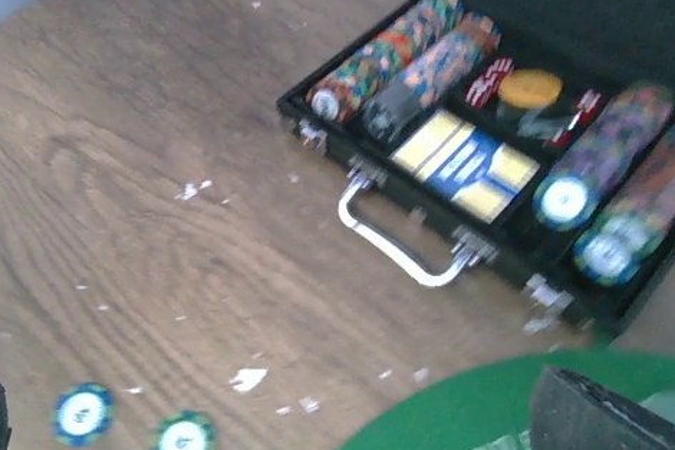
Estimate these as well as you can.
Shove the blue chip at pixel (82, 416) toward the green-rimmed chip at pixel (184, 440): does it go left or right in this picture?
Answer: Right
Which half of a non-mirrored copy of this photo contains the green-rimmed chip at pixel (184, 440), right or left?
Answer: Left
